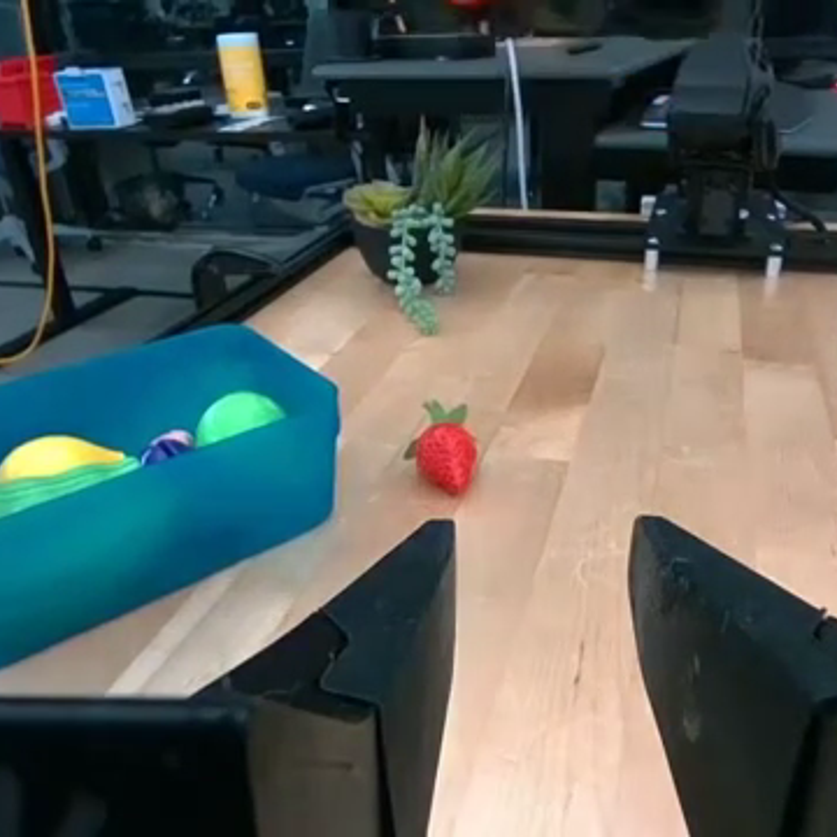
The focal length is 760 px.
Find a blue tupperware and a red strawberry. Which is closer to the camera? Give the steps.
Blue tupperware: at (5, 589), depth ≈ 27.7 cm
Red strawberry: at (445, 449), depth ≈ 37.9 cm
Comparison: 27.7 < 37.9
Closer: blue tupperware
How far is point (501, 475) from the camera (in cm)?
39.5
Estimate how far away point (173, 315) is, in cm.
288.5
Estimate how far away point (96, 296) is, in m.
3.069
